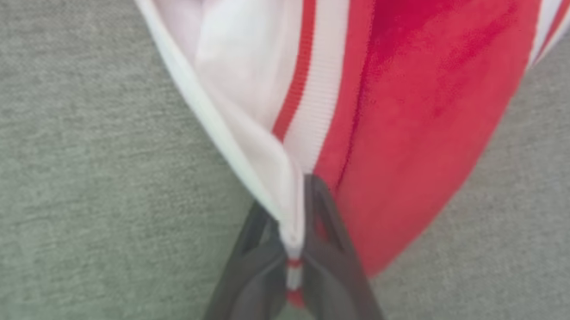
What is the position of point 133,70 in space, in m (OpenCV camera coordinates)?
(-0.037, -0.022, 0.104)

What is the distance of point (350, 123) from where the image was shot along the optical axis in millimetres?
101

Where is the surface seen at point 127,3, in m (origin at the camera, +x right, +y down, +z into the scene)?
(-0.039, -0.039, 0.105)

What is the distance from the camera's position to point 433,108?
97 millimetres

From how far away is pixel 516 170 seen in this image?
0.381ft

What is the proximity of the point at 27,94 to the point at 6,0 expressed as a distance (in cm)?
2.4

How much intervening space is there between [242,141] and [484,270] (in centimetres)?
7.7

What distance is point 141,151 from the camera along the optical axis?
10.3 cm

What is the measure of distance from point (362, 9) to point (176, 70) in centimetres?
4.5

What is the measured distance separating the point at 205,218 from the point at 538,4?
0.094m

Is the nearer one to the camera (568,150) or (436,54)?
(436,54)

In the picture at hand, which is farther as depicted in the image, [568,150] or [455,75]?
[568,150]

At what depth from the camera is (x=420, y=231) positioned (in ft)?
0.340

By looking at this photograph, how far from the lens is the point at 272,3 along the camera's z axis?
0.307 ft

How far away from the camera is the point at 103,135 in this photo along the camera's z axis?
0.336 feet

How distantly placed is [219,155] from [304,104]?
0.082 feet

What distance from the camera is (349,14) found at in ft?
0.322

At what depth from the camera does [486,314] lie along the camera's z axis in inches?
4.45

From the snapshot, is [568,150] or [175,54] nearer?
[175,54]

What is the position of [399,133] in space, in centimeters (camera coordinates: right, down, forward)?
(2.7, -0.6, 9.9)

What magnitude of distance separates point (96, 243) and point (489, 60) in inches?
3.96
